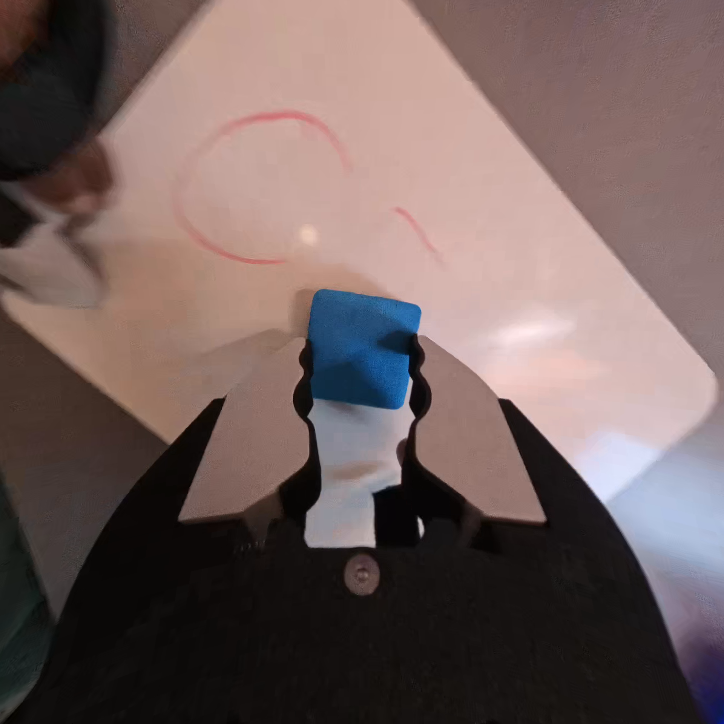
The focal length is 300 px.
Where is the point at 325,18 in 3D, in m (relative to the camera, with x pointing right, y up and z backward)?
(-0.016, 0.154, -0.137)

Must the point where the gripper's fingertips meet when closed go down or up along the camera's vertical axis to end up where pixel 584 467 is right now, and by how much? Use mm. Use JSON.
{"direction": "down", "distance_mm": 68}

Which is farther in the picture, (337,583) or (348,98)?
(348,98)

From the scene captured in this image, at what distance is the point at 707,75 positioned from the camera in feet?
0.46

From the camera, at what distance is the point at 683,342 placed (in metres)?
0.16

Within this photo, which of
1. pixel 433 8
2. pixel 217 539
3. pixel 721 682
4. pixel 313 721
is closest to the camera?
pixel 313 721

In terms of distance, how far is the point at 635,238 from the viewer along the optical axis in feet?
0.50

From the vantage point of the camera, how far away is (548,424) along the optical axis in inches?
6.59

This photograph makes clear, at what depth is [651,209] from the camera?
15.0 cm

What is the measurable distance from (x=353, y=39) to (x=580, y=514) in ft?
0.65

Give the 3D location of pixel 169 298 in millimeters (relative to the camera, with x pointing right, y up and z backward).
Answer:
(-98, 32, -155)

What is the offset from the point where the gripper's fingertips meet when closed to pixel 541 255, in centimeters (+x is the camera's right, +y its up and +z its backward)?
(9.1, 4.6, -0.9)

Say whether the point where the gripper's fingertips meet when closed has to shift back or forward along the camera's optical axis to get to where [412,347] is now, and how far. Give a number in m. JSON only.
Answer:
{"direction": "back", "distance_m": 0.024}

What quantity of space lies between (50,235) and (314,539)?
0.18 m

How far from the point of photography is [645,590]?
0.168ft

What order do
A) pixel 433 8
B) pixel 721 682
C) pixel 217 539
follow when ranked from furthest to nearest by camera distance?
pixel 721 682, pixel 433 8, pixel 217 539

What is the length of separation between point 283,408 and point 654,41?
0.23 metres

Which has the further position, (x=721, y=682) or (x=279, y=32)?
(x=721, y=682)

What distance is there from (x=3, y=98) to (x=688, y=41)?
0.26 metres

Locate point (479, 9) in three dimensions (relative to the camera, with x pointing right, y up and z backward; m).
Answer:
(0.053, 0.159, -0.137)

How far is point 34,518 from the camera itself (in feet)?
0.57

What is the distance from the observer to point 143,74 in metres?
0.14

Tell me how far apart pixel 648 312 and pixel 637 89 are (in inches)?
4.14

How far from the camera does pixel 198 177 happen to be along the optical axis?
146 millimetres

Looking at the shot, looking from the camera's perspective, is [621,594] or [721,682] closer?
[621,594]

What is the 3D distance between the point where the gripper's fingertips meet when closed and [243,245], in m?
0.08

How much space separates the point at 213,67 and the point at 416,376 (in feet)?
0.55
